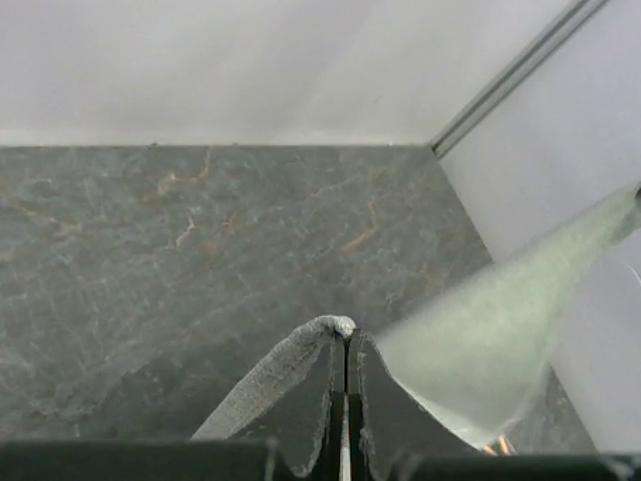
Pixel column 319, row 123 appears at a camera distance of 0.779 m.
Pixel column 134, row 168 appears at a camera distance of 0.619 m.
Pixel column 69, row 390 appears at a camera distance of 0.467 m.
Pixel column 58, row 268 appears at a camera distance of 0.518 m.
Pixel column 157, row 2 appears at a camera distance of 0.505 m.
Pixel column 465, row 150 appears at a camera distance of 0.949 m.
The distance from the camera to pixel column 429, row 201 is 0.872 m.
